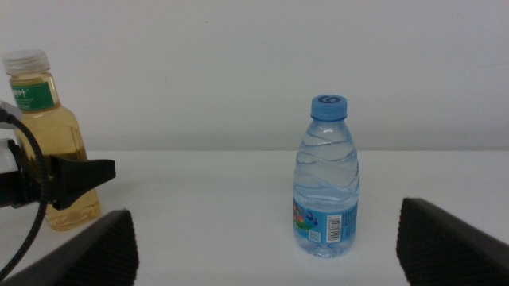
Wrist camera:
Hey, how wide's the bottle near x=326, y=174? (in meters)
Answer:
approximately 0.060 metres
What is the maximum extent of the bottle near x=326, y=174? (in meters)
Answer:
approximately 0.163 metres
